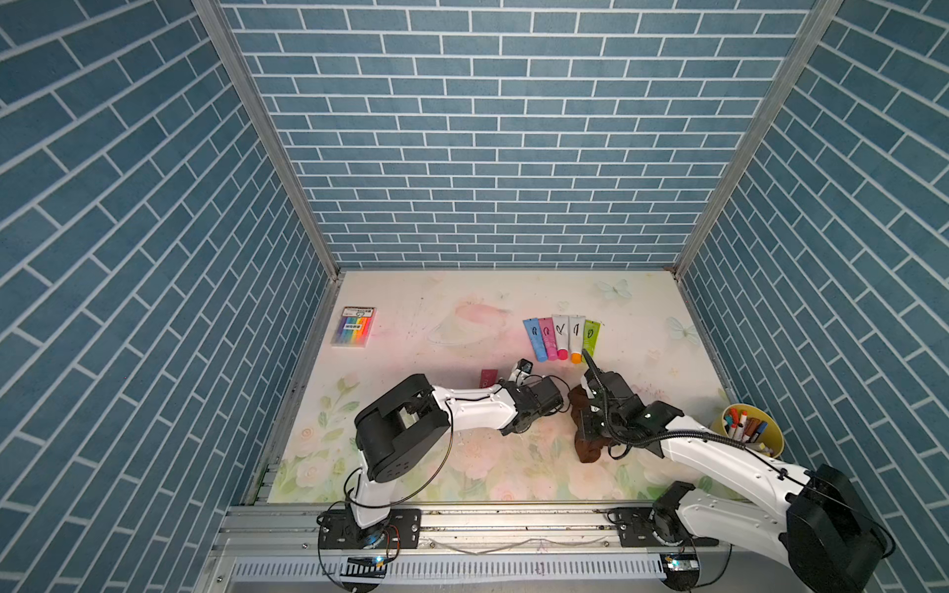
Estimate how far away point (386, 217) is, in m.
1.107
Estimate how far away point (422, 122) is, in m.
0.889
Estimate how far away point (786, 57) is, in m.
0.786
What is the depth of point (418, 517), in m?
0.762
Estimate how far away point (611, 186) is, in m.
1.031
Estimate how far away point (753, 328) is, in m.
0.934
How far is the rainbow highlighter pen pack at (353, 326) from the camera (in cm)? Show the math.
Edge pixels: (348, 347), (358, 306)
Real size ~ 12.5 cm
Size in the image = sqrt((358 - 348)**2 + (347 - 306)**2) = 42 px
Focal length ~ 360 px
Distance from the camera = focal length * real size / size in the image = 360 * 12.5 / 42 = 107.1 cm
